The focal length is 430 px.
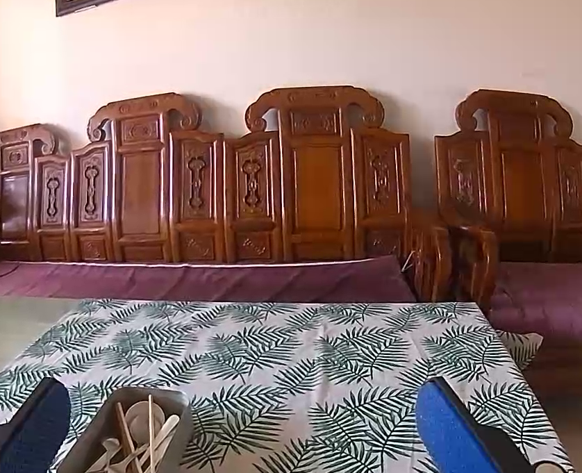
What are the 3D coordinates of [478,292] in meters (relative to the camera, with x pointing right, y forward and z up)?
(0.483, 1.015, -0.134)

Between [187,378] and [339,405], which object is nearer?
[339,405]

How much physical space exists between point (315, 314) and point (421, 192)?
2.993 feet

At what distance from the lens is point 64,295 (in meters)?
1.329

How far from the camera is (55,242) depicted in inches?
67.49

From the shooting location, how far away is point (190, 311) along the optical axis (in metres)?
0.940

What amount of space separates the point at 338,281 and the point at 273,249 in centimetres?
33.8

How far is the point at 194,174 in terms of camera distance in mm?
1635

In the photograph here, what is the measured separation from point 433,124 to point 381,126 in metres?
0.209

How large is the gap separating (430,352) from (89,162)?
1.568m

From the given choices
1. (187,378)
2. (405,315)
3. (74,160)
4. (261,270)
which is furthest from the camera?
(74,160)

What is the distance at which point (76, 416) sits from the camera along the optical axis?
56.0 cm

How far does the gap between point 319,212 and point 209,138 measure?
1.687 feet

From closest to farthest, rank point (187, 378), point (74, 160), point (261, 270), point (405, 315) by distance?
point (187, 378), point (405, 315), point (261, 270), point (74, 160)

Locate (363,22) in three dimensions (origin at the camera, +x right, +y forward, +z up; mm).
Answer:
(297, 1498, 826)

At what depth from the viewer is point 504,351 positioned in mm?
714

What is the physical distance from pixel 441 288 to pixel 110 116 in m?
1.444

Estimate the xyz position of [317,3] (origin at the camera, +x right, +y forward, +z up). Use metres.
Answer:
(0.125, 1.496, 0.907)

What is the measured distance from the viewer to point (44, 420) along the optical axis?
0.090 metres

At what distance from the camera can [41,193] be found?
1725mm

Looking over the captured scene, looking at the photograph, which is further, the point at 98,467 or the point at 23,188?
the point at 23,188

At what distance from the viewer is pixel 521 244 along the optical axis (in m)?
1.477
